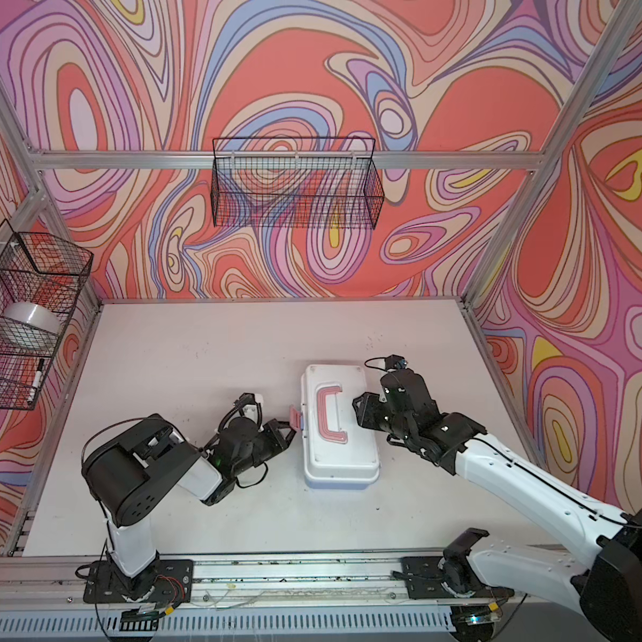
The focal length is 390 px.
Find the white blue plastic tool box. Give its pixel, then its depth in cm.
(339, 452), 79.0 cm
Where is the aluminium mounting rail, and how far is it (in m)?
(352, 581), 0.758 m
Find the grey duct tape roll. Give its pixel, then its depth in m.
(40, 316), 0.751 m
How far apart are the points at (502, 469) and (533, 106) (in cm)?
79.5
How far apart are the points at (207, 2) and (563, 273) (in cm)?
93.1
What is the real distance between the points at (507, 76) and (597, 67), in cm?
15.7
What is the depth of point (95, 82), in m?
0.820
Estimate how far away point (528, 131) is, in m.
0.899
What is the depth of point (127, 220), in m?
1.066
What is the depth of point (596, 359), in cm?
79.0
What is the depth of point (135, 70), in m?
0.807
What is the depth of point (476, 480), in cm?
54.7
